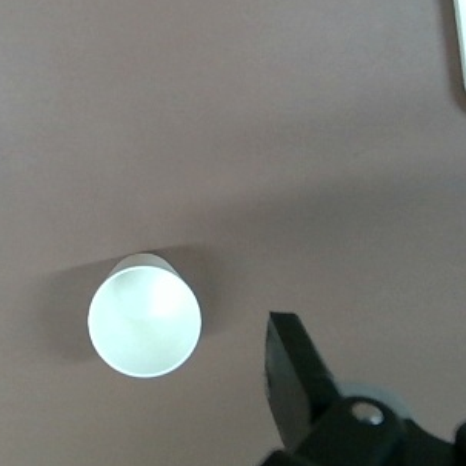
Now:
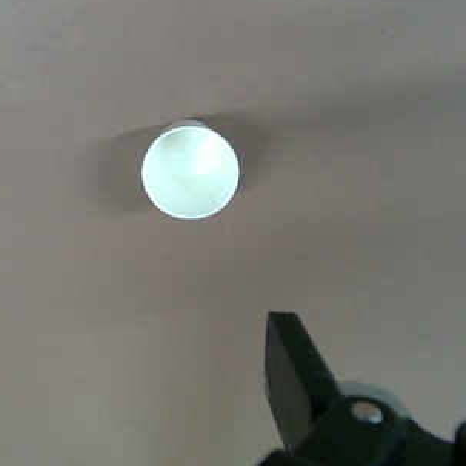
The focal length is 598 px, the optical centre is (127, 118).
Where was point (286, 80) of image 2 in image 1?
[253, 209]
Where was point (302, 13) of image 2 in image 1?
[268, 135]
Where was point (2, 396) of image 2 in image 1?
out of view
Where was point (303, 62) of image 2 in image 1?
[271, 189]
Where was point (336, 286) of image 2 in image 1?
hidden
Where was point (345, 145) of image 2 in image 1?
[320, 282]
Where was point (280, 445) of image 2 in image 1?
on the gripper
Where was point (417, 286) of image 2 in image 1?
hidden
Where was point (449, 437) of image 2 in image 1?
on the gripper
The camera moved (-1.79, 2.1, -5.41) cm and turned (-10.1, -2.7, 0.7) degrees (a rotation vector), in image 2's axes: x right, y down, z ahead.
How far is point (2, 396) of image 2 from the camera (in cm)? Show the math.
In image 1: out of view, so can't triangulate
Depth ≈ 60.7 cm
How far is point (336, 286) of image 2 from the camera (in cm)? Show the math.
In image 1: hidden, so can't triangulate
Depth ≈ 57.8 cm
